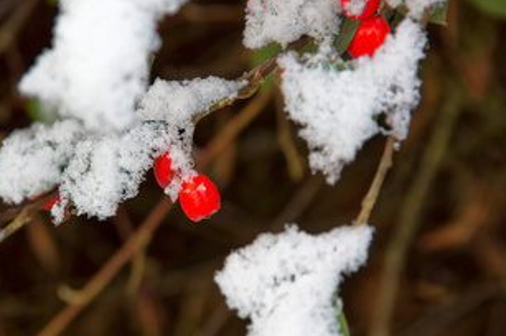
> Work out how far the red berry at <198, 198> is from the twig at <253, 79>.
Approximately 2.3 centimetres
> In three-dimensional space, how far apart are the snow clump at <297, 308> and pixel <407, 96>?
Approximately 4.7 centimetres
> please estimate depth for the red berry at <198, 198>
Approximately 18.2 centimetres
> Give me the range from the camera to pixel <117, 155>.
Approximately 18.0 centimetres
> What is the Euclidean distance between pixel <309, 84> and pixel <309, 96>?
Approximately 0.2 centimetres
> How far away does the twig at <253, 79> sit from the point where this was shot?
Approximately 17.9 centimetres
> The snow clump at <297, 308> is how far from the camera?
Approximately 19.8 centimetres
